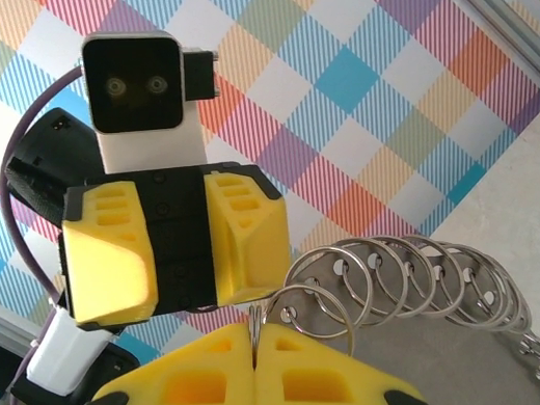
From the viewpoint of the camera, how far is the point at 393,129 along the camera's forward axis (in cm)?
77.3

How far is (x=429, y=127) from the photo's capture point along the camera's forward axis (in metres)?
0.78

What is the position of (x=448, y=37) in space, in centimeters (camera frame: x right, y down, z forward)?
(31.9, -29.5, 73.7)

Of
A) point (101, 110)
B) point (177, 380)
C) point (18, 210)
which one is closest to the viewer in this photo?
point (177, 380)

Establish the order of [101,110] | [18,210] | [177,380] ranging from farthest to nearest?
1. [18,210]
2. [101,110]
3. [177,380]

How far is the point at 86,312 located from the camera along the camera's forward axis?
125mm

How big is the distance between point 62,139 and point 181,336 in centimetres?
68.8

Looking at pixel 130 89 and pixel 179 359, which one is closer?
pixel 179 359

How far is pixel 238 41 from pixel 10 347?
0.72 m

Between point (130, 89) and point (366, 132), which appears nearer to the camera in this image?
point (130, 89)

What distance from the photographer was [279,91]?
0.72 metres

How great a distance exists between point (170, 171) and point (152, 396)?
13.7cm

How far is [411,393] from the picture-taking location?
64 mm

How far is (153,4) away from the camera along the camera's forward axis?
656mm

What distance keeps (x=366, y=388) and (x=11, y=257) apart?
0.85 metres

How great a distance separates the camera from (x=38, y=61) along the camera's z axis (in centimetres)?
65.7

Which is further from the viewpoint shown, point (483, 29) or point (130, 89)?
point (483, 29)

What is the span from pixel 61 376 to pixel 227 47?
547 mm

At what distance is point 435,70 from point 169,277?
716 mm

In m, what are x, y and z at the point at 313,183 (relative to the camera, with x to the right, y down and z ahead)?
(0.081, -0.037, 0.782)

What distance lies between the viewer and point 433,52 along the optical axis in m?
0.74

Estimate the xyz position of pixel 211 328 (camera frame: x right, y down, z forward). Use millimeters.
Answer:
(-123, 263, 851)

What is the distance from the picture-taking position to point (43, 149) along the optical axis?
23.6 centimetres
